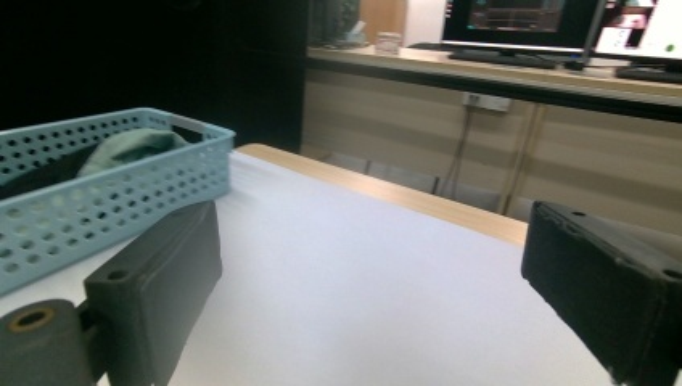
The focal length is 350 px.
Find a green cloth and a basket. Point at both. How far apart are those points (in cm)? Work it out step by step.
Green cloth: at (139, 143), depth ~ 39.4 cm
Basket: at (65, 221), depth ~ 31.2 cm
Gap across the image ~ 8.3 cm
Depth gap = 39.4 - 31.2 = 8.2 cm
Total distance = sqrt(gap across the image**2 + depth gap**2) = sqrt(8.3**2 + 8.2**2) = 11.7 cm
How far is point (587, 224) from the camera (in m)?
0.08
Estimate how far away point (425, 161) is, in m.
1.55
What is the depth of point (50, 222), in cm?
30.3
